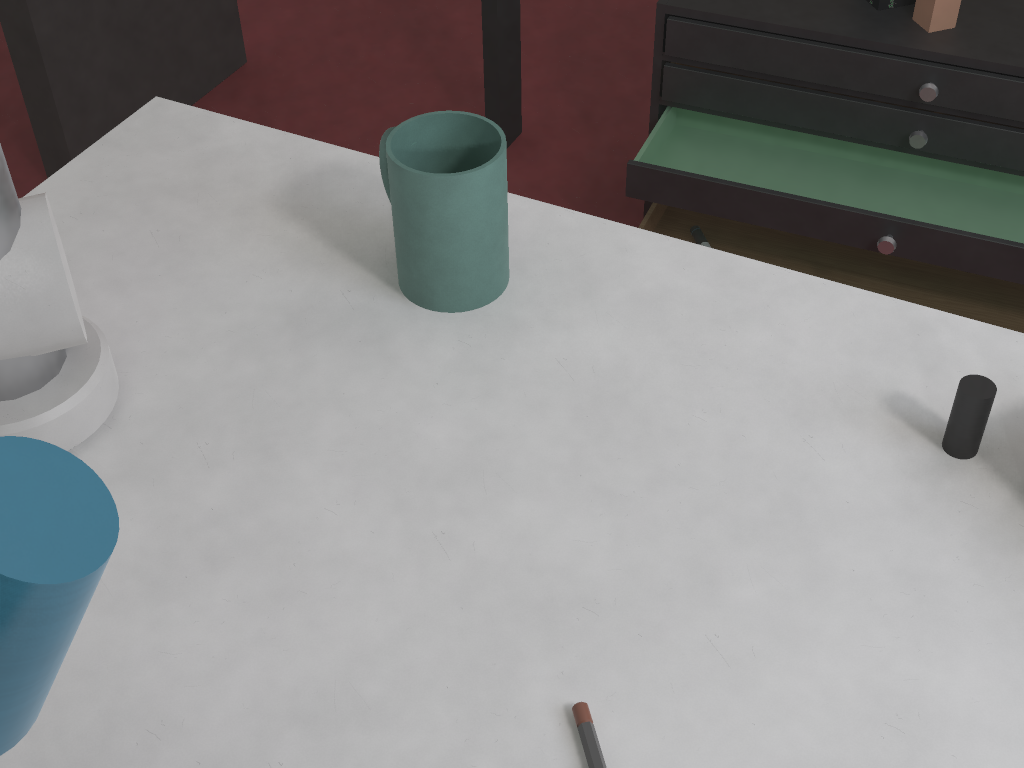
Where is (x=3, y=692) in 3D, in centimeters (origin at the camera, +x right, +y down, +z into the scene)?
(-16.1, 9.7, 42.0)

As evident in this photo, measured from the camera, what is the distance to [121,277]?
2.987 feet

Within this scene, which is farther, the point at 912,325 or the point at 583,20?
the point at 583,20

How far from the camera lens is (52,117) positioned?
7.801 feet

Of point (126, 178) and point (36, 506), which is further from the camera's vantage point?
point (126, 178)

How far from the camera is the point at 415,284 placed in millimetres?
871

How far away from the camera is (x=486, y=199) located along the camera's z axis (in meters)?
0.827

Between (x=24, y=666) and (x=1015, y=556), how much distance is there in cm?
52.1

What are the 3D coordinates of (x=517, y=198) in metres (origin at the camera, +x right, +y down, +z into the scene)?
(0.004, -0.136, 0.972)

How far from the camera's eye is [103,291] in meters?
0.900

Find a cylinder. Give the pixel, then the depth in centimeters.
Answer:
(969, 416), 74.9 centimeters

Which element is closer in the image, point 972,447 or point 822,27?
point 972,447

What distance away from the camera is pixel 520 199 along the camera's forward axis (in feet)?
3.185

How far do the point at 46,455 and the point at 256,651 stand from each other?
0.928 feet

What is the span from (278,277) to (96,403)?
170 millimetres

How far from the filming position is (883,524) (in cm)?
73.6

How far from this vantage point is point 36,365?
30.22 inches

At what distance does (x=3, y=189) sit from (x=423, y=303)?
27.7 centimetres
